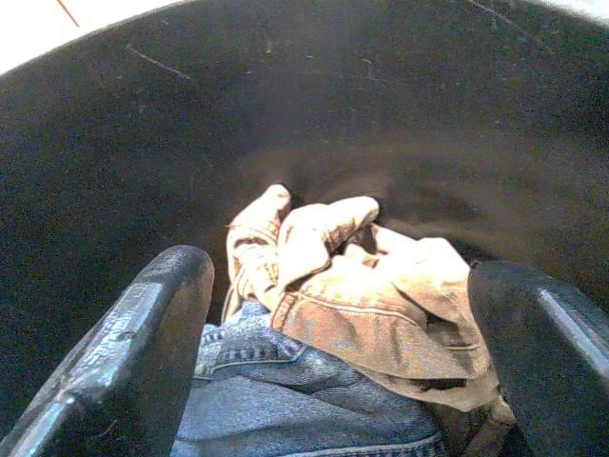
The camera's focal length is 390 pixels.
From the camera's viewpoint, the farther of point (527, 90) and point (48, 106) is point (48, 106).
The distance between the lens and point (497, 296) is 4 in.
Point (305, 329) and point (527, 90) sit about 5 in from each other.
Of point (305, 329) and point (443, 109), the one with the larger depth is point (305, 329).
Going straight from point (351, 389) to point (497, 296) covers 5 in.
Measured from the camera, point (366, 13) is 5 in away.
Point (351, 389) sits 8 in from the camera.
